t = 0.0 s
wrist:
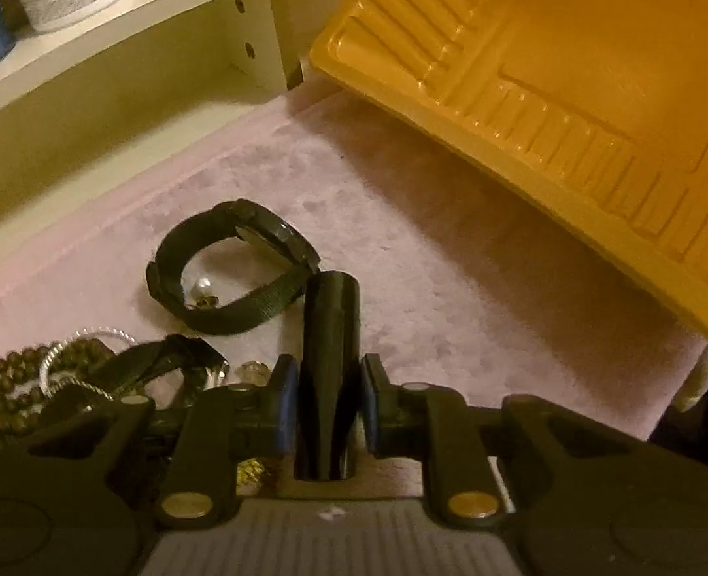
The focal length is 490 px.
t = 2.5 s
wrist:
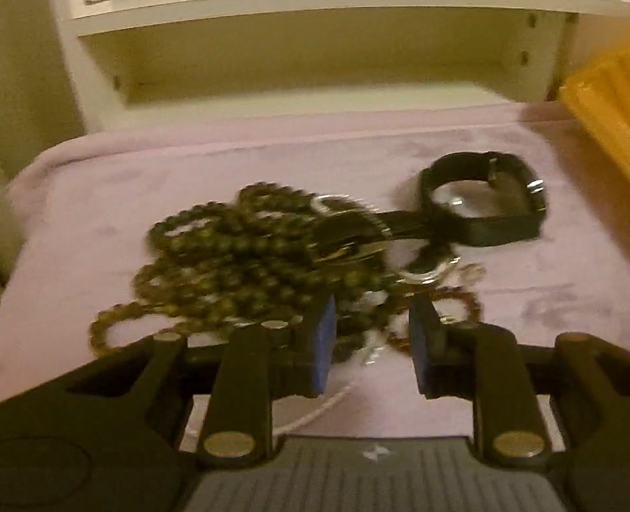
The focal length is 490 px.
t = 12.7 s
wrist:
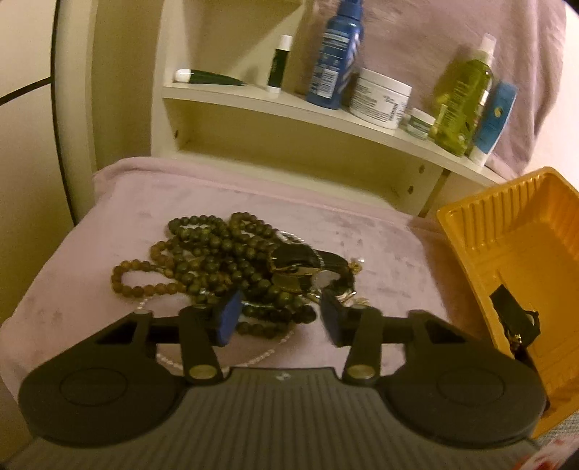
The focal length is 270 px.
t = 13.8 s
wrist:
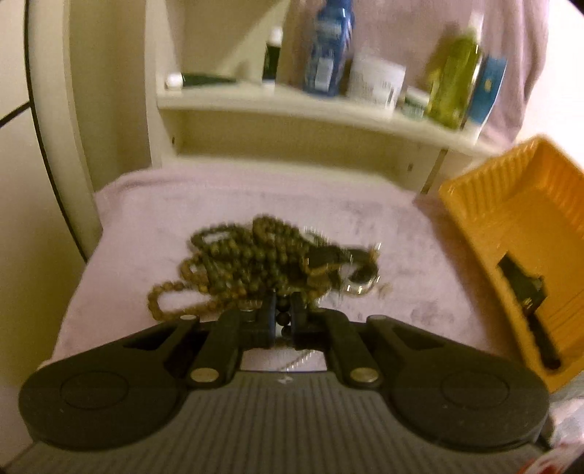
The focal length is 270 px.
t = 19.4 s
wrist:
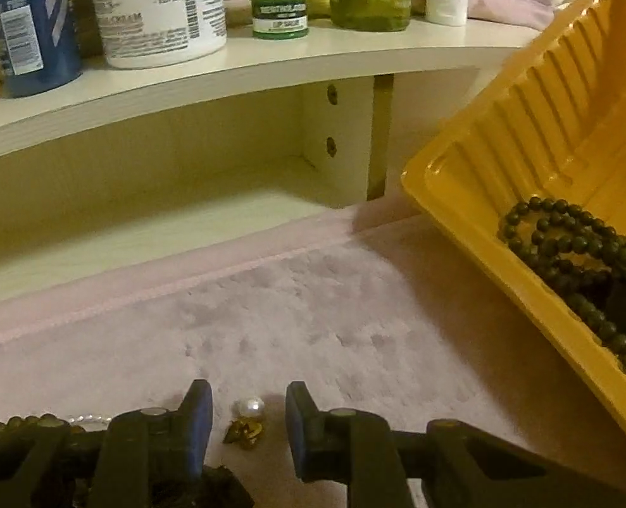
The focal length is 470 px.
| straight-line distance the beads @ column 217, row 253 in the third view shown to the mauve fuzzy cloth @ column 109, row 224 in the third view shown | 10.5 cm |
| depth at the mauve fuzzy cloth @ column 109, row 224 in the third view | 19.5 cm |
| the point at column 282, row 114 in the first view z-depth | 27.1 cm |
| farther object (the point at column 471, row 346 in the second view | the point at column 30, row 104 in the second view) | the point at column 30, row 104 in the second view |
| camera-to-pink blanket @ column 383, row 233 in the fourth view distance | 26.6 cm |
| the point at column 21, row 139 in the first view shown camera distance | 26.5 cm |
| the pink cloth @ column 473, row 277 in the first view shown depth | 19.7 cm |
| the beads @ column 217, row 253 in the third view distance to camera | 18.3 cm |
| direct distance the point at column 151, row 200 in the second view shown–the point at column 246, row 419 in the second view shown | 22.9 cm |
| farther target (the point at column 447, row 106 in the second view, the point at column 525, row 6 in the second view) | the point at column 447, row 106 in the second view |
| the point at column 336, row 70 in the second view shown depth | 38.8 cm |
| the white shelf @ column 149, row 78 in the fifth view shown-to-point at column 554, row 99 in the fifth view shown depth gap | 4.6 cm |
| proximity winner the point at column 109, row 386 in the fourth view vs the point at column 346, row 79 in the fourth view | the point at column 109, row 386 in the fourth view |
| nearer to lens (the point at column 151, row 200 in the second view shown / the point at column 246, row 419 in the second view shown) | the point at column 246, row 419 in the second view shown |
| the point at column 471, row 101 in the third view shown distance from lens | 24.7 cm |
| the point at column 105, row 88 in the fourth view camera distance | 27.3 cm |
